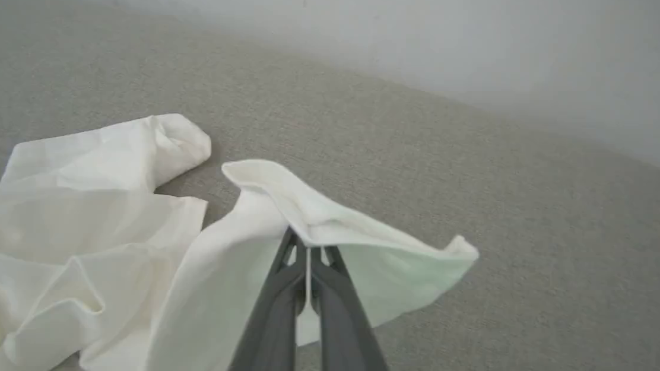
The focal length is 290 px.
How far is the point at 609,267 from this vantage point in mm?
242

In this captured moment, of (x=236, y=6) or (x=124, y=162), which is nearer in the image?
(x=124, y=162)

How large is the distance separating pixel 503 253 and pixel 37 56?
1.769 feet

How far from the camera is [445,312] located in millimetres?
207

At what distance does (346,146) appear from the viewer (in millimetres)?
276

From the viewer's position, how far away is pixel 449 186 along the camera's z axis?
0.27 metres

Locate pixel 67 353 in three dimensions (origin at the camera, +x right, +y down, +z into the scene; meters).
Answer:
(-0.141, 0.091, 0.141)

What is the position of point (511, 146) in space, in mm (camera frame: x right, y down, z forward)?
(181, -38, 303)

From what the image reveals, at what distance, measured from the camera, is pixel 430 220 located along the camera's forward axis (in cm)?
24.3

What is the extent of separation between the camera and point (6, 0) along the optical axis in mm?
401

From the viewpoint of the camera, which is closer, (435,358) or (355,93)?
(435,358)

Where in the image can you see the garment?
(346, 238)

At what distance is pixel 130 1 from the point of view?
1.617 ft

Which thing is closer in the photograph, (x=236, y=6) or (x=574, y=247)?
(x=574, y=247)

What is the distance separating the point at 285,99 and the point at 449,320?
0.24 meters

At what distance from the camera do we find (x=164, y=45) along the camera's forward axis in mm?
341

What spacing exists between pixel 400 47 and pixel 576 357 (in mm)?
388

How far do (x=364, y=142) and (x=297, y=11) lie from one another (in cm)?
26.4
